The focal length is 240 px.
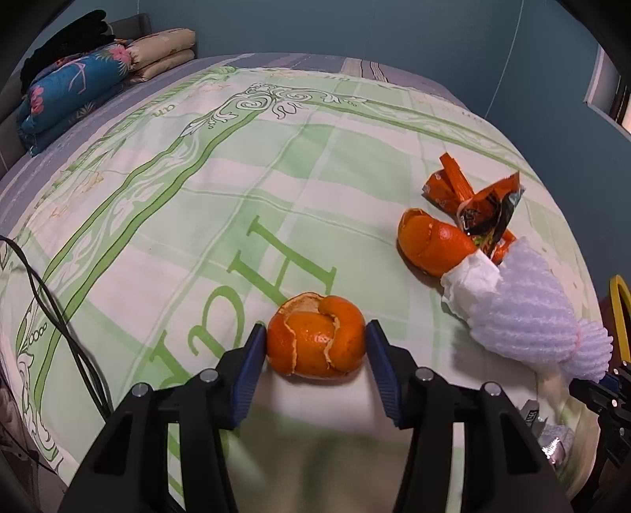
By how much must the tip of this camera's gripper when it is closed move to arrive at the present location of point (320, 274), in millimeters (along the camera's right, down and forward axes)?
(4, -30, 36)

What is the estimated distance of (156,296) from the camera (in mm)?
141

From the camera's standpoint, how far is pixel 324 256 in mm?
175

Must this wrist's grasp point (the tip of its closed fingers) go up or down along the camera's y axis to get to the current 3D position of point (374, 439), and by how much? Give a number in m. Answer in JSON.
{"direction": "down", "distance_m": 0.058}

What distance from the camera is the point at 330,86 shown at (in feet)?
1.41

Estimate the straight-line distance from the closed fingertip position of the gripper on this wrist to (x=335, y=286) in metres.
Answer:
0.04

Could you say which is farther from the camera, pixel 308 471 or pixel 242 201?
pixel 242 201

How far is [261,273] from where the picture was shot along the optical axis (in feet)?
0.54

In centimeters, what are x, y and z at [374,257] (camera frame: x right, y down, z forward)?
(4.5, -0.8, 17.9)

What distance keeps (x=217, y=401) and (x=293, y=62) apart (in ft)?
4.09

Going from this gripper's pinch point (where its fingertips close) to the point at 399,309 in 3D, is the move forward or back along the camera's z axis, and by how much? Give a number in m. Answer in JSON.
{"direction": "forward", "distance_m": 0.023}

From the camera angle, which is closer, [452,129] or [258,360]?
[258,360]

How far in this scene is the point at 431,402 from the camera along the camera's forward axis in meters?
0.06

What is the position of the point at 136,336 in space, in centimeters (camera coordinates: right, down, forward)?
(-11.5, 4.4, 12.1)

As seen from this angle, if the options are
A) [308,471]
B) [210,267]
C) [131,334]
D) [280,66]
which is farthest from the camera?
[280,66]

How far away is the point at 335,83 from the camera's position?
0.44 metres

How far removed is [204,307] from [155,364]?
0.05 meters

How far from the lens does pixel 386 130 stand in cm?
31.5

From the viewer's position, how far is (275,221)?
0.629 ft

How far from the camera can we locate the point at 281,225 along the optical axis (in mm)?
190

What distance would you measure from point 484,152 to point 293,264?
397 millimetres

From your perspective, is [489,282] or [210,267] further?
[210,267]

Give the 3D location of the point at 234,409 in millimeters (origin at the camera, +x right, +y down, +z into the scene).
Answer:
(-25, 44, 63)

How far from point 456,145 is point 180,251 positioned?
16.55 inches

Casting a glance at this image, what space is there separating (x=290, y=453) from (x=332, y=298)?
0.09 metres

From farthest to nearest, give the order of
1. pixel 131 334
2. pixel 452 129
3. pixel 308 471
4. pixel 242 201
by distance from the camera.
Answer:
pixel 452 129 → pixel 242 201 → pixel 131 334 → pixel 308 471

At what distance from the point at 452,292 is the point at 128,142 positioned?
1.590 feet
